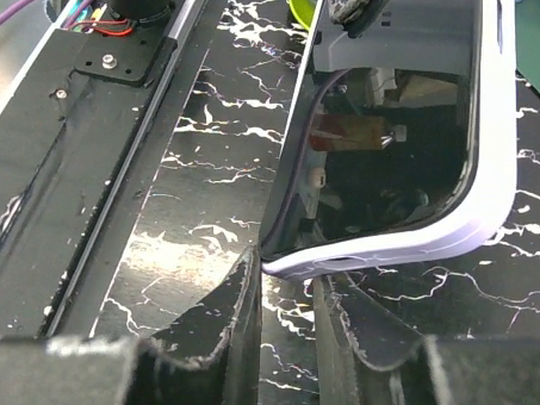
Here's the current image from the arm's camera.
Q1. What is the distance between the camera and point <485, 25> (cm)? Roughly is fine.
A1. ~10 centimeters.

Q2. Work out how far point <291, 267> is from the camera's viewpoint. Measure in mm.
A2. ~119 millimeters.

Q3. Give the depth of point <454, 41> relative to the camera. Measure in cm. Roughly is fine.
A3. ~11 centimeters.

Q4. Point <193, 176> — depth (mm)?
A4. ~412 millimeters.

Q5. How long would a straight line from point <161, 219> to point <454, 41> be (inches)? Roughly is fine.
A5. ~12 inches.

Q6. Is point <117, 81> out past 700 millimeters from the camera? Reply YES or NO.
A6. NO.

